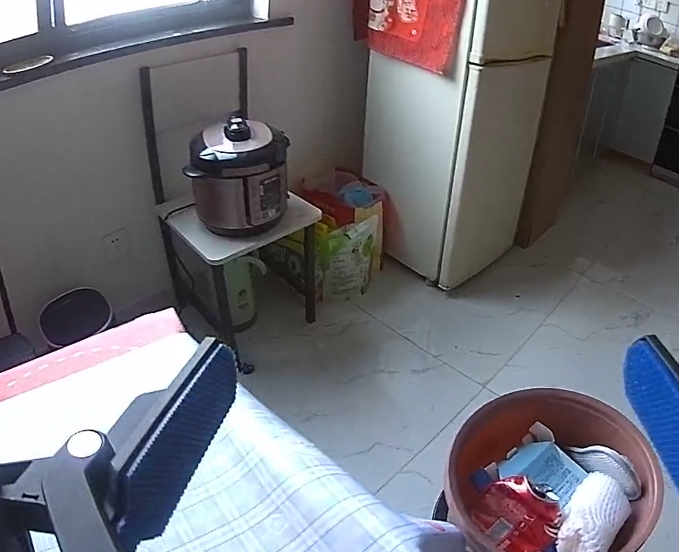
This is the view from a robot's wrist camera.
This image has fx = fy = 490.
**Question:** Estimate the camera's range to the crushed red can at (511, 508).
(a) 0.295 m
(b) 0.466 m
(c) 0.734 m
(d) 0.187 m
**Answer:** b

**Question:** What's the camera depth reading for the brown round bin at (487, 460)?
(a) 1.383 m
(b) 0.342 m
(c) 0.868 m
(d) 0.545 m
**Answer:** d

**Question:** Guess how far the light blue carton at (546, 468) is from the lens.
(a) 1.079 m
(b) 0.517 m
**Answer:** b

**Question:** Tell me the distance from the viewpoint to the spot at (243, 160).
(a) 0.596 m
(b) 0.307 m
(c) 1.157 m
**Answer:** c

**Question:** How far into the scene is the spot at (202, 182), counting from the camera?
(a) 4.719 m
(b) 2.394 m
(c) 1.214 m
(d) 0.616 m
**Answer:** c

**Question:** how far away is the light blue carton at (546, 468) from the brown round bin at (487, 460)
(a) 0.125 m
(b) 0.073 m
**Answer:** b

